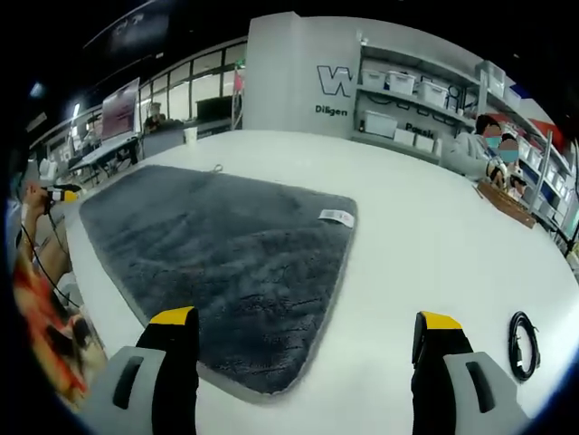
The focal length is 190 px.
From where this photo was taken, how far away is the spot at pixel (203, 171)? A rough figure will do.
I'd estimate 44 centimeters.

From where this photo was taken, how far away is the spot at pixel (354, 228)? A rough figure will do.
I'd estimate 27 centimeters.

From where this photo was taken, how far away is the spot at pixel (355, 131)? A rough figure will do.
I'd estimate 200 centimeters.

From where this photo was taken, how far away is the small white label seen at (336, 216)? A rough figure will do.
I'd estimate 29 centimeters.

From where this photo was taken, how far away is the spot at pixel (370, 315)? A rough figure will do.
I'd estimate 16 centimeters.

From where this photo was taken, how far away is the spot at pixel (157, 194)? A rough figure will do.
I'd estimate 33 centimeters.

